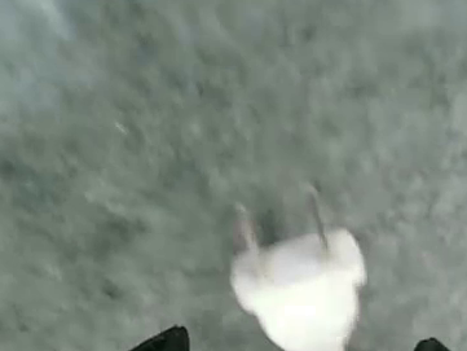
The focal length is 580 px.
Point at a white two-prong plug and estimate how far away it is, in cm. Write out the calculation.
Position in the image: (302, 283)
Edges: (236, 295), (358, 306)
Apparent span = √((358 − 236)² + (306 − 295)²) = 122 px
Physical span ≈ 2.4 cm
Depth = focal length × physical span ÷ apparent span = 580 × 2.4 ÷ 122 = 11.4 cm
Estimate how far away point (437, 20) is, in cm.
9.6
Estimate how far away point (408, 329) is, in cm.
12.6
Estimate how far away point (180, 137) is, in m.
0.107
